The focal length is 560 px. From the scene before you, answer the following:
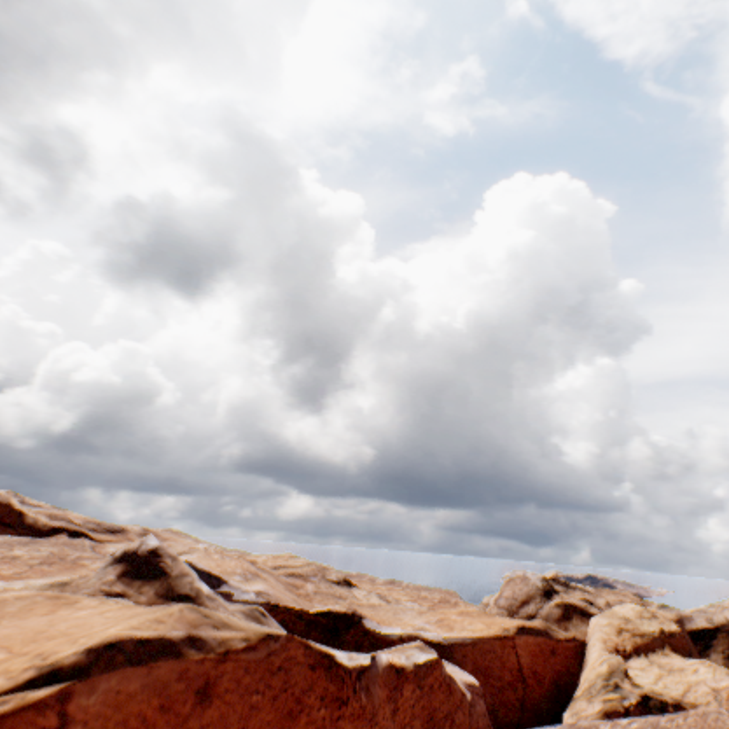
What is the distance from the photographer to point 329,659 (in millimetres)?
13975

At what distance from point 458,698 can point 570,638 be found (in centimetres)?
1946

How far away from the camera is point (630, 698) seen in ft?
97.1

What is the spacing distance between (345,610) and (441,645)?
5736mm

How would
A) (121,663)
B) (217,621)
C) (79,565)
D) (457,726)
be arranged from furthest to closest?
(79,565) > (457,726) > (217,621) > (121,663)

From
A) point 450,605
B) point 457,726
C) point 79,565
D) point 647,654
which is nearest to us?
point 457,726

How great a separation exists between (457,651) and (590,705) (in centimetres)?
712

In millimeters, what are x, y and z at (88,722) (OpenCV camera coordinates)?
(-3939, 5113, 9057)

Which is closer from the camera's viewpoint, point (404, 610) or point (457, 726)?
point (457, 726)

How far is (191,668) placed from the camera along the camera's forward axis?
1069 cm

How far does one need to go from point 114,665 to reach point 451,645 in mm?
27456

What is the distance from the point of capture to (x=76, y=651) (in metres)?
9.62

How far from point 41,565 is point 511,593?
40875 mm

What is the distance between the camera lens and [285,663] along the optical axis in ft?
41.0

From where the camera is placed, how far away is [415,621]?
1542 inches

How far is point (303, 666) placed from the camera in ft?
42.4

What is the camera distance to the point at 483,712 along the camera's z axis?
76.6 ft

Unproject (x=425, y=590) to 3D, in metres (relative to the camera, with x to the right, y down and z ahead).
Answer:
(7.86, 26.76, 70.93)

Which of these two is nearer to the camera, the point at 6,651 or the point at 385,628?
the point at 6,651

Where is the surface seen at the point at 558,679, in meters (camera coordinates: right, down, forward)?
(12.01, 18.83, 35.73)

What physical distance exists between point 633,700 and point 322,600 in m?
21.6

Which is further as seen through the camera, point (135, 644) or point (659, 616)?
point (659, 616)

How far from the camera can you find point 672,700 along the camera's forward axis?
30809 mm
